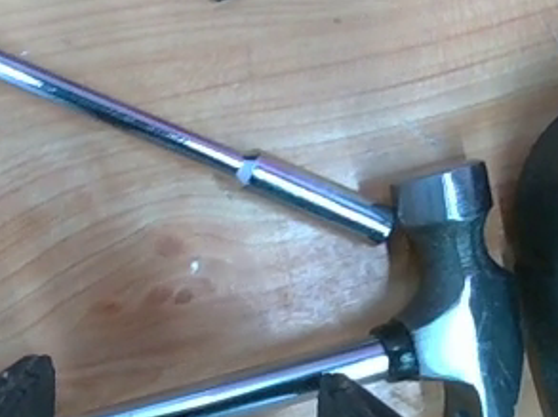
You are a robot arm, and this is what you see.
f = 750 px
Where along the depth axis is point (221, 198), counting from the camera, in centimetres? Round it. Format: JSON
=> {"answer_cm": 16}
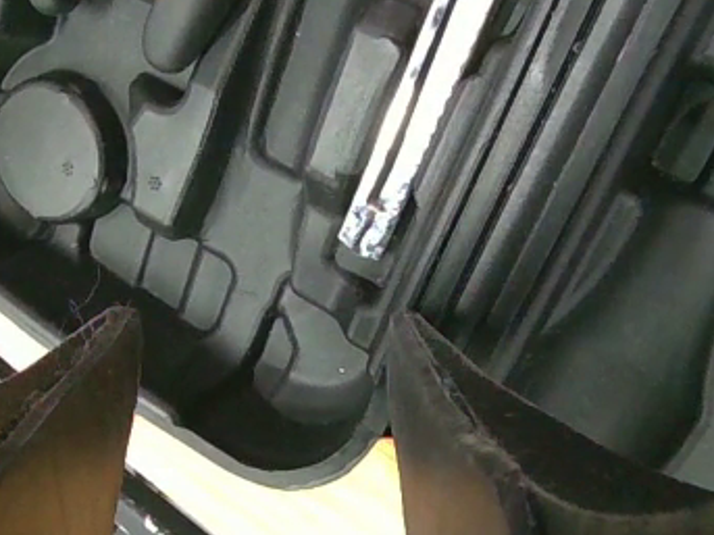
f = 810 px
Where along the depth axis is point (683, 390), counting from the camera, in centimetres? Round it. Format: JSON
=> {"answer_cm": 15}
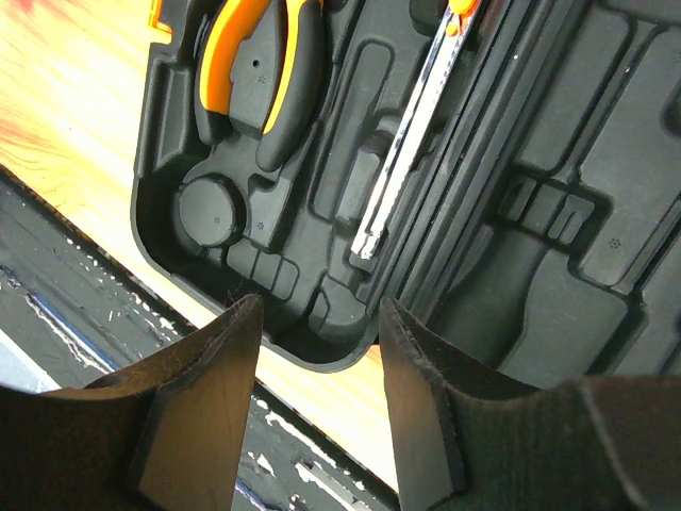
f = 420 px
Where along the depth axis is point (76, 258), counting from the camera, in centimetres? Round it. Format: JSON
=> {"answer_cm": 29}
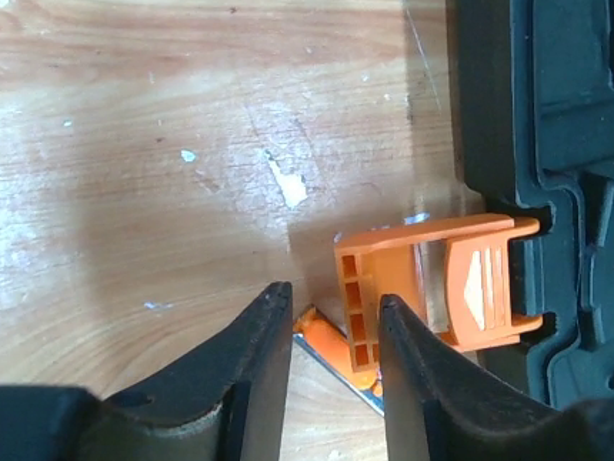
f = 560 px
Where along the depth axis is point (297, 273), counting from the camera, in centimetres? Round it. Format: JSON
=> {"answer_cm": 16}
